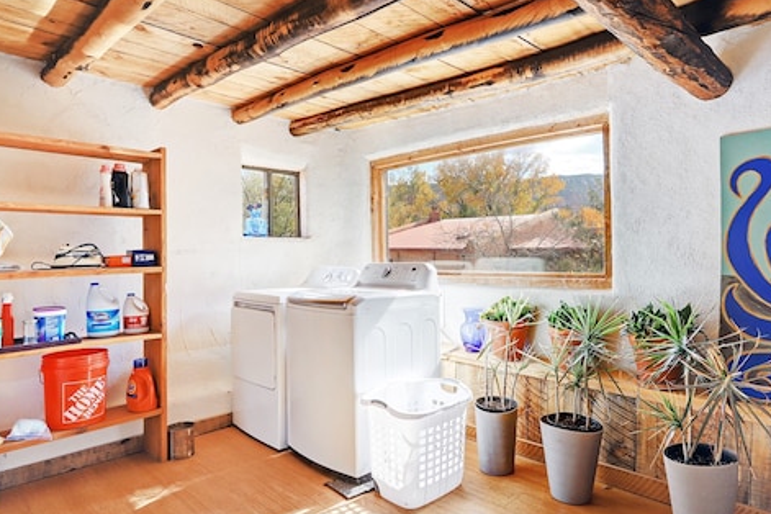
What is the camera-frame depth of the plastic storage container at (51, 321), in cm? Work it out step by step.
Edges: (49, 305), (49, 342)
Physical size across the line of sight ≈ 17.6 cm
Size in pixels = 342 - 305 = 37 px
Focal length ≈ 490 px
Distance from the camera = focal length * physical size / size in pixels = 490 * 17.6 / 37 = 233.1 cm
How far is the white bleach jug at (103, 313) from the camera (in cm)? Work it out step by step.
Edges: (98, 282), (97, 338)
Physical size across the line of sight ≈ 29.0 cm
Size in pixels = sqrt((98 - 97)^2 + (338 - 282)^2) = 56 px
Distance from the camera = focal length * physical size / size in pixels = 490 * 29.0 / 56 = 253.8 cm
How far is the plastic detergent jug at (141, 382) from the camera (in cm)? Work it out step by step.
Edges: (136, 358), (143, 412)
Physical size across the line of sight ≈ 29.4 cm
Size in pixels = sqrt((143 - 136)^2 + (412 - 358)^2) = 54 px
Distance from the camera = focal length * physical size / size in pixels = 490 * 29.4 / 54 = 266.8 cm
